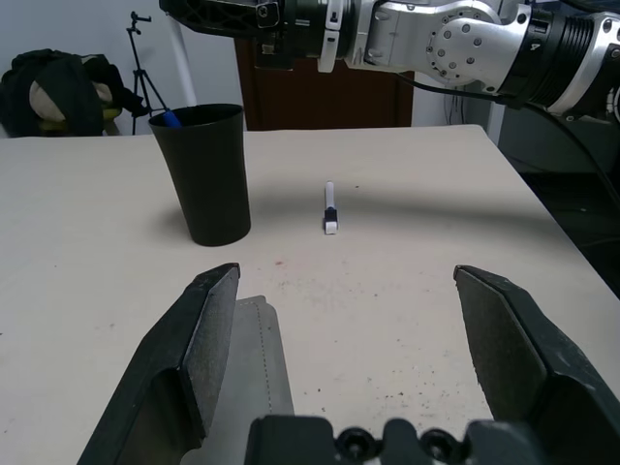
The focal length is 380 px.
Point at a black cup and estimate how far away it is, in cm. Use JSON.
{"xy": [203, 150], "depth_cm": 29.9}
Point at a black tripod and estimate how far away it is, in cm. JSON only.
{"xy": [140, 73], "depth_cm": 207.9}
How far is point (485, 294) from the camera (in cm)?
10.2
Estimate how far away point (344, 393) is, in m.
0.209
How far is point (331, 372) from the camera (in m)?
0.222
